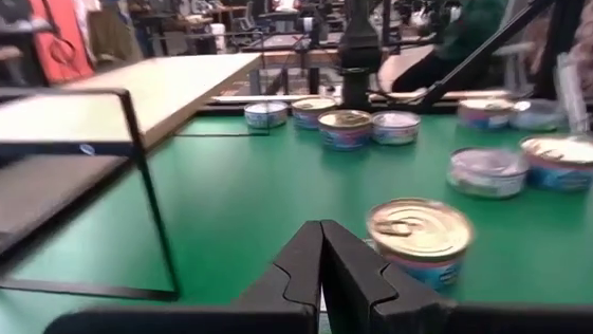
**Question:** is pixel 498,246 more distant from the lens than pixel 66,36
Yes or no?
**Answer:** no

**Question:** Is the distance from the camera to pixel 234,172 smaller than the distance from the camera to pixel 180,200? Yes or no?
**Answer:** no

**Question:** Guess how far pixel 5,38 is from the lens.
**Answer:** Roughly 3033 mm.

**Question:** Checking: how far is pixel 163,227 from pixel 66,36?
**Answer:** Best guess: 4176 mm.

